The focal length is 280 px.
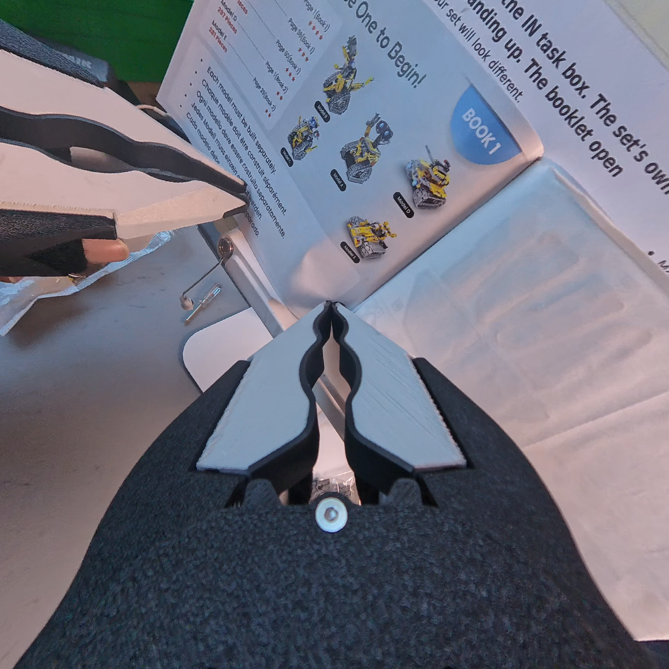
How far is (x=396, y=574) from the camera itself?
4.5cm

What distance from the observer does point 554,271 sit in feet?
0.347

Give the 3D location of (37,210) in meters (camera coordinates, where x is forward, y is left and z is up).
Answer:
(0.100, 0.105, 0.044)

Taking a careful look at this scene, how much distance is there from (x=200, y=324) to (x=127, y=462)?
5.43 inches

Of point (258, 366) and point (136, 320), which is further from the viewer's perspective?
point (136, 320)

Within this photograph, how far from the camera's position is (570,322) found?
107 mm

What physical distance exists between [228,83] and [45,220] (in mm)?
117

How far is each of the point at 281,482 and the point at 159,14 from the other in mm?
540

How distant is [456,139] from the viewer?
108 millimetres

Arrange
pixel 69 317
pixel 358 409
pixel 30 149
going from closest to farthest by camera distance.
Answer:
1. pixel 358 409
2. pixel 30 149
3. pixel 69 317

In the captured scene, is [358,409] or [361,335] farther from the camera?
[361,335]

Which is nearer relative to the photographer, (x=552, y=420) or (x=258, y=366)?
(x=258, y=366)

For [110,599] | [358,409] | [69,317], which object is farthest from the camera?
[69,317]

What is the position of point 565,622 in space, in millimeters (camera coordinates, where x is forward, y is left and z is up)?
(40, -33, -41)

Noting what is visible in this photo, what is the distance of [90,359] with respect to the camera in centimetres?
24.7

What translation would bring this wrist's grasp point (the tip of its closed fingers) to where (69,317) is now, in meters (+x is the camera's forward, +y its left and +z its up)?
(0.099, 0.237, 0.000)

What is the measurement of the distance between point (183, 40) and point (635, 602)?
0.348m

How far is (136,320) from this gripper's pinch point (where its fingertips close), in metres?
0.230

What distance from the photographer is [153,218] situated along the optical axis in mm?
124

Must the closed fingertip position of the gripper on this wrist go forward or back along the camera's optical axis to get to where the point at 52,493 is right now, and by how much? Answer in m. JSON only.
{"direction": "forward", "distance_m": 0.053}

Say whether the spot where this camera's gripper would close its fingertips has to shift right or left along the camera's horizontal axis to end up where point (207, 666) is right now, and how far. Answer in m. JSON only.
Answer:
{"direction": "left", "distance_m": 0.017}

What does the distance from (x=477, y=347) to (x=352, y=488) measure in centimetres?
22.9

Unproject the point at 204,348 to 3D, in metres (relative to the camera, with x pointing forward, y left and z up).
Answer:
(0.290, 0.134, -0.014)

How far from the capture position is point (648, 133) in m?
0.091

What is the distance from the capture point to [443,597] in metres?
0.042

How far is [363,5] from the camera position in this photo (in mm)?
117

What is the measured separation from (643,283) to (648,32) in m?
0.077
